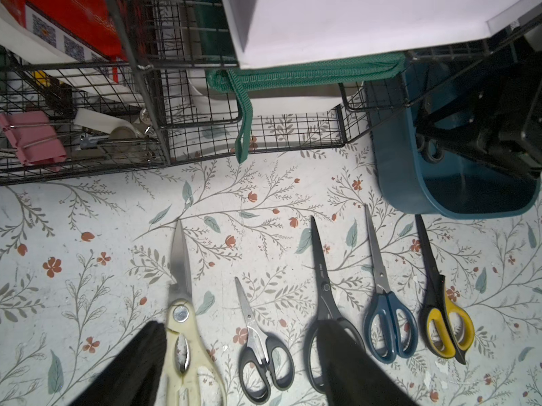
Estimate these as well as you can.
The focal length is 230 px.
Operator: How far should the end effector advance along its axis to be level with the black scissors at (328,309)?
Robot: 118 millimeters.
Operator: Does the end effector need a leftward or rightward shift to align with the black scissors at (328,309)?
Robot: Right.
